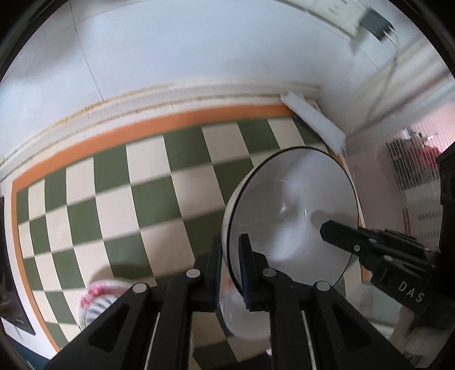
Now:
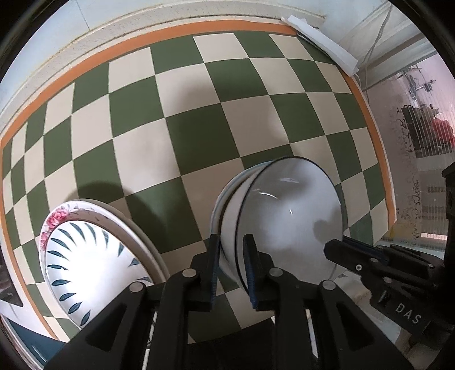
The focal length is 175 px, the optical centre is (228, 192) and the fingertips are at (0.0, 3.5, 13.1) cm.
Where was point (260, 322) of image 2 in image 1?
[256, 356]
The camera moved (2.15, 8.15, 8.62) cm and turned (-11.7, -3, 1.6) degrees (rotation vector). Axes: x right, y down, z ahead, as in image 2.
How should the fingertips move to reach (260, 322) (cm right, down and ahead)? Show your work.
Same point in image 1: (256, 356)
Lens distortion: too large to triangulate
Depth: about 21.2 cm
Right of the camera: about 5.0 cm
Down from the camera: about 20.1 cm
From the fingertips = (right, down, depth) - fingertips = (5.0, 20.1, 21.2) - (0.0, 3.5, 13.1) = (5.0, 16.6, 8.1) cm
Would the fingertips close on that exact spot? no
